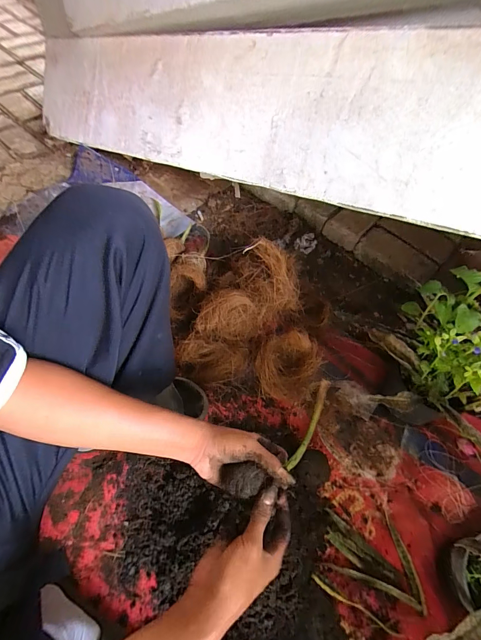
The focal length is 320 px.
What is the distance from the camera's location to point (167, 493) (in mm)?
557

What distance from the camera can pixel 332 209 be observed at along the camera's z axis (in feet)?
2.967

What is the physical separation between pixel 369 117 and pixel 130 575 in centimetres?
82.9

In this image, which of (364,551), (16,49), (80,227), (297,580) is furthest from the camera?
(16,49)

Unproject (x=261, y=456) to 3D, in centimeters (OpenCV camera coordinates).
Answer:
(2.4, 15.7, 36.6)

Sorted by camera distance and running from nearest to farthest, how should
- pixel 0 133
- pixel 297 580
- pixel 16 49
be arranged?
pixel 297 580 → pixel 0 133 → pixel 16 49

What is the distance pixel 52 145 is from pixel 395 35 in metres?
1.023

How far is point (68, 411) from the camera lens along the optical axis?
0.334 m

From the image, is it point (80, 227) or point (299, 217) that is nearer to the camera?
point (80, 227)

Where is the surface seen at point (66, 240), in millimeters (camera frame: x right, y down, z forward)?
(-173, -79, 315)

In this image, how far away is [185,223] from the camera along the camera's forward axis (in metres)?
0.905

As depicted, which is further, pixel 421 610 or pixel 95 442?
pixel 421 610

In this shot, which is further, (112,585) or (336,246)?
(336,246)

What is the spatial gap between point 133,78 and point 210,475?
0.861 metres

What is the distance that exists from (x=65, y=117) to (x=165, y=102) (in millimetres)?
373

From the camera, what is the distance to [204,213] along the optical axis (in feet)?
3.137

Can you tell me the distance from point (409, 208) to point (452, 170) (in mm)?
72

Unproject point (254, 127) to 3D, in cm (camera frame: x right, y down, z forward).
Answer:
(2.7, -37.1, 61.1)

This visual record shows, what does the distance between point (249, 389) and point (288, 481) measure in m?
0.329

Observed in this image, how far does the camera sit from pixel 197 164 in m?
0.709

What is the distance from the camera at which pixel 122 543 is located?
20.52 inches

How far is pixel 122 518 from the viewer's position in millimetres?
542

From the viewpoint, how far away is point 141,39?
69.4 centimetres
